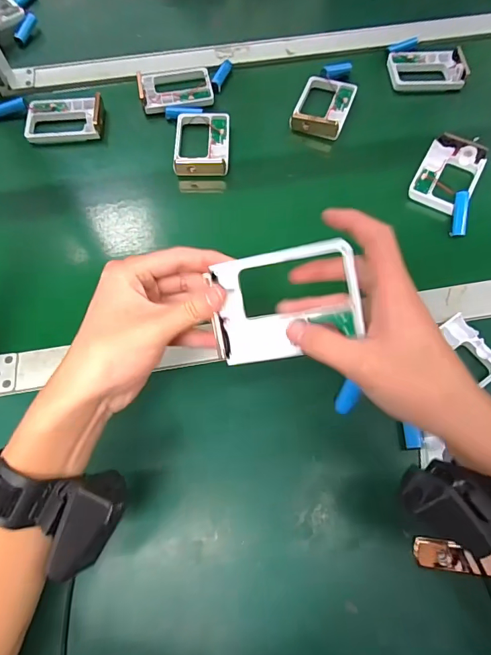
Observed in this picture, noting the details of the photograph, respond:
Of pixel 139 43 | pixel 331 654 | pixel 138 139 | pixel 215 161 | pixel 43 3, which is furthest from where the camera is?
pixel 139 43

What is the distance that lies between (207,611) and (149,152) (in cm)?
52.6

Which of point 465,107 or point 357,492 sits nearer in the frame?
point 357,492

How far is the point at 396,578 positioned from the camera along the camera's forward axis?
1.114 feet

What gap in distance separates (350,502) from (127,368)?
23.5 cm

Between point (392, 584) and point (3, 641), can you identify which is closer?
point (3, 641)

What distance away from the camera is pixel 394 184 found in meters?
0.511

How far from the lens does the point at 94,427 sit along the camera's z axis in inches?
10.80

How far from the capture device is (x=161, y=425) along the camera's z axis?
385 mm

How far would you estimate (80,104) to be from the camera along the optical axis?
0.571m

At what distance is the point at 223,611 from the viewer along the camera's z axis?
336mm

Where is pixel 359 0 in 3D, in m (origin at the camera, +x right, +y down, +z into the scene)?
(0.226, -0.647, 0.827)

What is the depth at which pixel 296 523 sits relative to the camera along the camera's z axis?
36.3 centimetres

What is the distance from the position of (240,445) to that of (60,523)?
0.170m

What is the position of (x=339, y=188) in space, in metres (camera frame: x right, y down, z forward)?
(0.117, -0.171, 0.517)

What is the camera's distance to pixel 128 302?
26.6cm

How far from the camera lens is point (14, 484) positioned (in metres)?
0.248

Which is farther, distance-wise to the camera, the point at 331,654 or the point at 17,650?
the point at 331,654

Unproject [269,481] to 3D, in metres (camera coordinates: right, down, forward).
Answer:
(0.022, 0.139, 0.376)

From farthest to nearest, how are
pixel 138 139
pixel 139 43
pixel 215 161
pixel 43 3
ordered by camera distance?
1. pixel 139 43
2. pixel 43 3
3. pixel 138 139
4. pixel 215 161

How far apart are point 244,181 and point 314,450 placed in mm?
338

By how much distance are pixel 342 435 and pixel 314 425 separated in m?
0.027

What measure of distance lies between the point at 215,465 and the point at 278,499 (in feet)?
0.207
